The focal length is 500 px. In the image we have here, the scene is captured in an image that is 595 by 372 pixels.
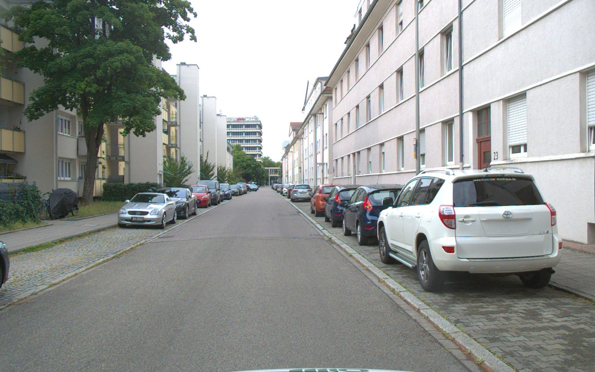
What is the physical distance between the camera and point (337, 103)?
4280 cm

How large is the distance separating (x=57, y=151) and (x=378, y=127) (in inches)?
772

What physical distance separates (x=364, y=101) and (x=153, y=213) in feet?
54.6

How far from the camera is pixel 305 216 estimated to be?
2428 centimetres

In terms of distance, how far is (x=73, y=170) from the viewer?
112ft

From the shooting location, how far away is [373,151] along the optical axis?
28.8 m

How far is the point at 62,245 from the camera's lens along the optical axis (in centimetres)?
1337

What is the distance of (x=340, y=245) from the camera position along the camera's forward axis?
42.4 feet

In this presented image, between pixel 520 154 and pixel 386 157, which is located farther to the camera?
pixel 386 157

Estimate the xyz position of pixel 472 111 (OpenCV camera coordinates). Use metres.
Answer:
(5.11, -2.05, 15.02)

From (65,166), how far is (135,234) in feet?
64.2

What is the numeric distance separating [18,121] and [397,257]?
29140mm

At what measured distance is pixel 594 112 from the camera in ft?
31.6

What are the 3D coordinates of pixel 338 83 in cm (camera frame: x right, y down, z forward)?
(306, -809, 4268)

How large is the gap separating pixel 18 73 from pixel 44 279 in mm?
26202

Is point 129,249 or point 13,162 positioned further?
point 13,162

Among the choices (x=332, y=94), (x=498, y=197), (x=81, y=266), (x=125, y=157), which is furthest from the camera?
(x=332, y=94)

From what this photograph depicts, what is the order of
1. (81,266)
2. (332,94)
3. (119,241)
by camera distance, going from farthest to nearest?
(332,94) > (119,241) > (81,266)

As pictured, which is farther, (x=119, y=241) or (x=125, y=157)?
(x=125, y=157)

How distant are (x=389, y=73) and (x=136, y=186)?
20175 mm

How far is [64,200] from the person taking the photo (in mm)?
20760

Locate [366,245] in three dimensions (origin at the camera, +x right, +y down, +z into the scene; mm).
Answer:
(1597, 1481, 12422)

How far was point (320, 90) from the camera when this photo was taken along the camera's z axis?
59.9 m
